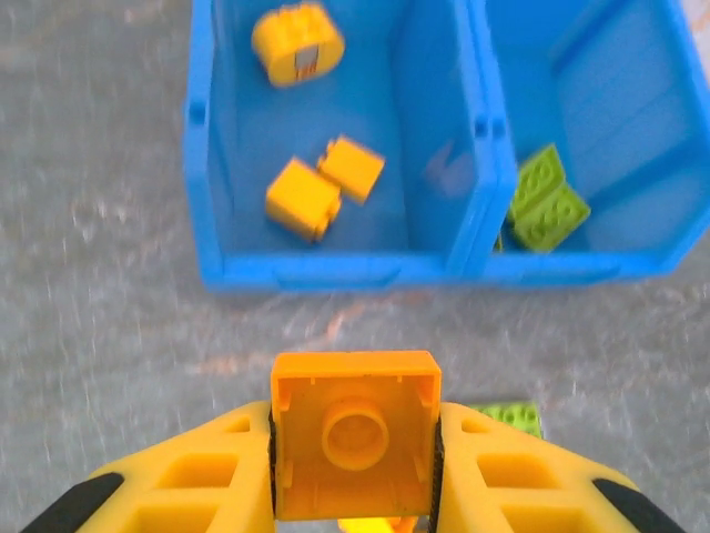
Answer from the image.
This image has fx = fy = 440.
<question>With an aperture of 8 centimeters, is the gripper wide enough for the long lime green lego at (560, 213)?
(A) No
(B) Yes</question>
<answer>(B)</answer>
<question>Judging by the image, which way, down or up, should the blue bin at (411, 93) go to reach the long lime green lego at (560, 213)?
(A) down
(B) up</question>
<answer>(A)</answer>
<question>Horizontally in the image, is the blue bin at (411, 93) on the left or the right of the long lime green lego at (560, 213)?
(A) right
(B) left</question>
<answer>(B)</answer>
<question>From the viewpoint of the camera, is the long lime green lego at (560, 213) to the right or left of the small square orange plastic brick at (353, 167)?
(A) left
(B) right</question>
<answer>(B)</answer>
